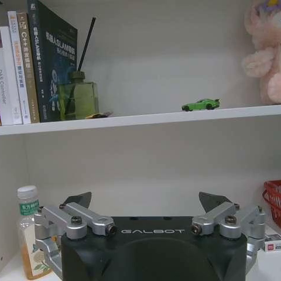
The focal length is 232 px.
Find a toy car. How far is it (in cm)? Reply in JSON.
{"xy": [200, 104], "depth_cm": 49.7}
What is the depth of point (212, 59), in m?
0.665
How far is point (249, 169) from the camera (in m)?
0.707
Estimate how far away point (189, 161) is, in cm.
70.7
